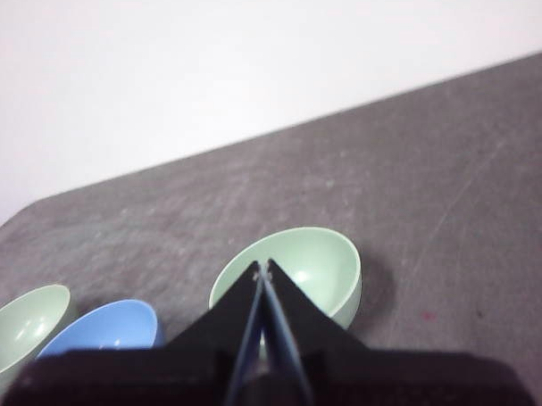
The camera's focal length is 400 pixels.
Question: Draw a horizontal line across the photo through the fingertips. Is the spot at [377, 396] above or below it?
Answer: below

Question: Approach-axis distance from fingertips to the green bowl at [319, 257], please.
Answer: 22.7 centimetres

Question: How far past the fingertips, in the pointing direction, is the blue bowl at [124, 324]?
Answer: 21.7 centimetres

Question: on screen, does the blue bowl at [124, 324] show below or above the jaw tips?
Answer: below

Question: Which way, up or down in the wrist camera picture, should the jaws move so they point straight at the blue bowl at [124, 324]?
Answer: down

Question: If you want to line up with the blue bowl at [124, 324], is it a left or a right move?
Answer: left

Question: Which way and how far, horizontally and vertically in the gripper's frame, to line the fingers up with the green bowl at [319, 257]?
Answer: 5.5 centimetres to the right / 12.8 centimetres down

